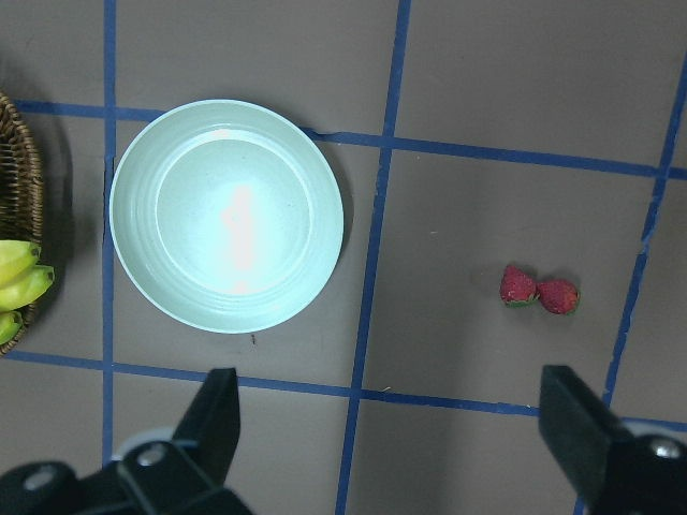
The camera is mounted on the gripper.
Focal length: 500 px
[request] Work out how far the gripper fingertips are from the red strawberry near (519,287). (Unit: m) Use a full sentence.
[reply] From the end effector fingertips to the red strawberry near (519,287) it is 0.302 meters.
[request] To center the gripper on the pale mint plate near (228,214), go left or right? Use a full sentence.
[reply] Horizontally, the pale mint plate near (228,214) is offset from the gripper to the left.
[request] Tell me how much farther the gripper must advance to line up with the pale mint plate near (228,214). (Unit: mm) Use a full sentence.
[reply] Moving straight along its axis, the tool tip reaches the level of the pale mint plate near (228,214) after 288 millimeters.
